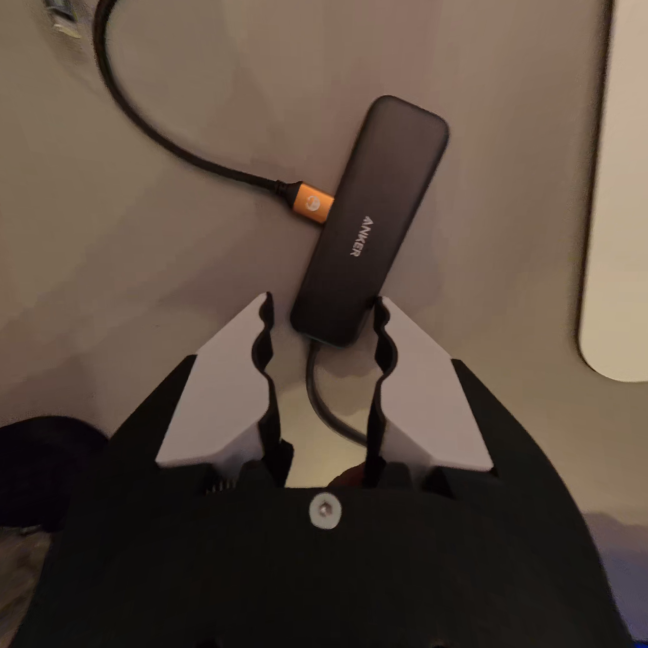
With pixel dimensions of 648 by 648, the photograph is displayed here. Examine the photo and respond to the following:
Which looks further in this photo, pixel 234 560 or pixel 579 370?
pixel 579 370

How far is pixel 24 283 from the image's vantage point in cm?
17.1

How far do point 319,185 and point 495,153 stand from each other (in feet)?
0.286

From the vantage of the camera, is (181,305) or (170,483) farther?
(181,305)

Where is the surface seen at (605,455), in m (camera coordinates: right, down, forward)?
(0.173, 0.081, 0.167)

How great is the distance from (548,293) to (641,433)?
0.350ft

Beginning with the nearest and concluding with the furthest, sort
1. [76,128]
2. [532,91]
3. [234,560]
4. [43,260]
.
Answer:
[234,560]
[532,91]
[76,128]
[43,260]

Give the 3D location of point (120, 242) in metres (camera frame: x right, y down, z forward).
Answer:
(-0.119, -0.048, 0.159)

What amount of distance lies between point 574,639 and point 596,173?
0.173m

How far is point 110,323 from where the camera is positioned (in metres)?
0.173

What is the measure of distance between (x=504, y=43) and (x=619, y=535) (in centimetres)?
29.6

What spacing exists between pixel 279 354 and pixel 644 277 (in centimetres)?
19.6

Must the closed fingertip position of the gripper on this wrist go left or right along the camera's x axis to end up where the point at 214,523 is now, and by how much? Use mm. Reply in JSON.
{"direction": "left", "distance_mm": 20}

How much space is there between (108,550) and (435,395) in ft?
0.257

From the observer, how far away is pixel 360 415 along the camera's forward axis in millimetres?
176

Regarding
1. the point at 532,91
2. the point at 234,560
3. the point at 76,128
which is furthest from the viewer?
the point at 76,128

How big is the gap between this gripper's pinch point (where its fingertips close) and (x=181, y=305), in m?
0.089

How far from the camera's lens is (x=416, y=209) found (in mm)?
134

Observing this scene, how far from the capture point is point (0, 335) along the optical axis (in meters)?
0.182

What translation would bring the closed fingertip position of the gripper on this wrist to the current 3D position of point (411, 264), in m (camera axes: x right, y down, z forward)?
(0.047, -0.018, -0.004)

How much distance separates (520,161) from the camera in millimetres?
132

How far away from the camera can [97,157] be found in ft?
0.485

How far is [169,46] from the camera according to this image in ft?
0.432

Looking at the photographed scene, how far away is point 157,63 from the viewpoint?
0.440 ft

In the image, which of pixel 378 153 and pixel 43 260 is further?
pixel 43 260

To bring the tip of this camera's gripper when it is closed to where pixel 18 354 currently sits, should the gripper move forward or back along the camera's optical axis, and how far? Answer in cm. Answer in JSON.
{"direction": "forward", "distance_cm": 3.2}

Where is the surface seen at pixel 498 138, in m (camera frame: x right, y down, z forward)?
(0.084, -0.089, 0.131)
